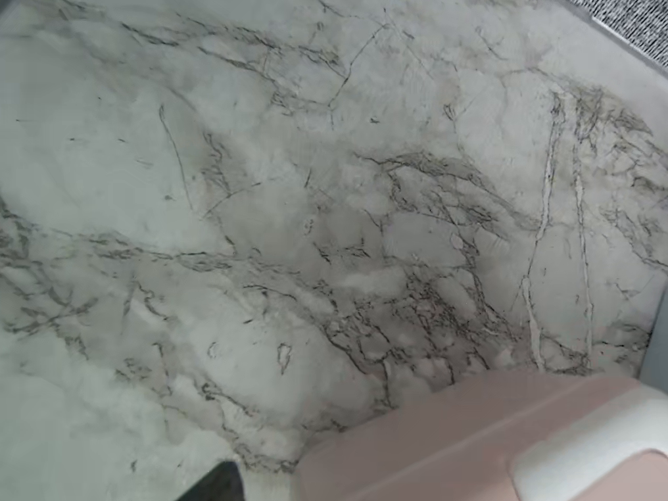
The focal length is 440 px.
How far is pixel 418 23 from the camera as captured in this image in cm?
33.0

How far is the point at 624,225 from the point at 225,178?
0.305 meters

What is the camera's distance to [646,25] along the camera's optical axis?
35.8 cm

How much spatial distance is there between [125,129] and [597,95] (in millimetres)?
353

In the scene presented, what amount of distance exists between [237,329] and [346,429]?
0.275 feet

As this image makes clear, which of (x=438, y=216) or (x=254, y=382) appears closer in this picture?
(x=254, y=382)

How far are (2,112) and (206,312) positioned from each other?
0.142 meters

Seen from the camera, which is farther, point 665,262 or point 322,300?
point 665,262

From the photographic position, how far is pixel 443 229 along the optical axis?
0.303 metres

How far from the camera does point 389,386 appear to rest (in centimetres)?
28.1

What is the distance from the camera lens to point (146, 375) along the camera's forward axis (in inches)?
10.62

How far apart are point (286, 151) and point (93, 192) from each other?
0.103 metres

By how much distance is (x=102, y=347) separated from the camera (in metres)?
0.270

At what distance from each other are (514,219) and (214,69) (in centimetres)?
22.4

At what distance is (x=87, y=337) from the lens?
0.270 m

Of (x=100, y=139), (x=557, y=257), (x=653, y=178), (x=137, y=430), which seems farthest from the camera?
(x=653, y=178)

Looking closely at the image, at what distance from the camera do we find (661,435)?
5.42 inches

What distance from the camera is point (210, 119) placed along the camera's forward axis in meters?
0.297

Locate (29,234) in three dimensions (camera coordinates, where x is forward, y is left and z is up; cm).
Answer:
(27.6, 14.8, 0.9)

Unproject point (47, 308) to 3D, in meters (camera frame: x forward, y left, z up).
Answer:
(0.271, 0.138, -0.026)

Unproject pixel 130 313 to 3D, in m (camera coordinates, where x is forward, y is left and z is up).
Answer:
(0.274, 0.102, -0.031)

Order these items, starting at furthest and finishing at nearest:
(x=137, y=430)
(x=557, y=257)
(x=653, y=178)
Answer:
(x=653, y=178)
(x=557, y=257)
(x=137, y=430)

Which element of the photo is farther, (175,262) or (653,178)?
(653,178)
